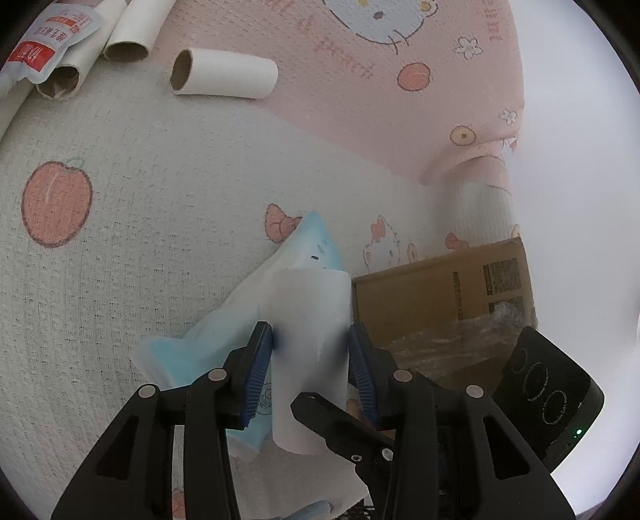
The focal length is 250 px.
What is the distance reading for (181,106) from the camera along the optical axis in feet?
0.50

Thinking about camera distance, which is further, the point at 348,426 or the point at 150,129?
the point at 150,129

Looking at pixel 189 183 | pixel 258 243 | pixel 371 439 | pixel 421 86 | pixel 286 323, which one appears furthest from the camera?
pixel 421 86

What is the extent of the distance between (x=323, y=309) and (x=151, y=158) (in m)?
0.16

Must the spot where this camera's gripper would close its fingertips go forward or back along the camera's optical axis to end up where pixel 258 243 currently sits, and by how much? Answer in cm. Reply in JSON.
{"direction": "forward", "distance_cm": 6.6}

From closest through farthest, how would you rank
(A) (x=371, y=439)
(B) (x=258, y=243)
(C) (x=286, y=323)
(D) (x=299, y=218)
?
1. (A) (x=371, y=439)
2. (C) (x=286, y=323)
3. (B) (x=258, y=243)
4. (D) (x=299, y=218)

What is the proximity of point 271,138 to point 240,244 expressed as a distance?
0.12 m

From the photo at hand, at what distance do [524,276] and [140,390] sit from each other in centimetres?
26.5

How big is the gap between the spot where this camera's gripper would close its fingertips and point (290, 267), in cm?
5.9

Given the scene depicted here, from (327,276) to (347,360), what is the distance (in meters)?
0.05

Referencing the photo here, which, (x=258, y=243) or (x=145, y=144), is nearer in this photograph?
(x=145, y=144)

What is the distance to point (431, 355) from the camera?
207 mm

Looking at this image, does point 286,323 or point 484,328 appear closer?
point 286,323

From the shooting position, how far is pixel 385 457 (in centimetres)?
7.8

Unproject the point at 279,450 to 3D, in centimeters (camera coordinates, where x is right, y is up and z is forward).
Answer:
(-3.2, -15.6, 16.5)

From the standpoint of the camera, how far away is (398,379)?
2.93 inches

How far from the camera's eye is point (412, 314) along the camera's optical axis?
230 millimetres

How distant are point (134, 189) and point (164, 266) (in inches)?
2.24

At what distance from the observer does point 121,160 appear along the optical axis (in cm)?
11.5

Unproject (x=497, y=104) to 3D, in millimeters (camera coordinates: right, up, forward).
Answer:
(404, 361, 342)

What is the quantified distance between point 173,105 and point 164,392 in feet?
0.68

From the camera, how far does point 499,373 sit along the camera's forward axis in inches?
6.18

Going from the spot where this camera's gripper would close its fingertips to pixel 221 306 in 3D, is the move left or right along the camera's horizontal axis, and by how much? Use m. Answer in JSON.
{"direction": "left", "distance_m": 0.064}

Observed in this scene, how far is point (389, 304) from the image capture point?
25.1cm

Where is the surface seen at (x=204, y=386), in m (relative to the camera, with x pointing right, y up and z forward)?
(-0.037, -0.040, 0.070)

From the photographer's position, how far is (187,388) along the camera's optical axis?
0.07 meters

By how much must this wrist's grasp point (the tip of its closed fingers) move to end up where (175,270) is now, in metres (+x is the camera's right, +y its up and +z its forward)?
(-0.090, 0.033, 0.010)
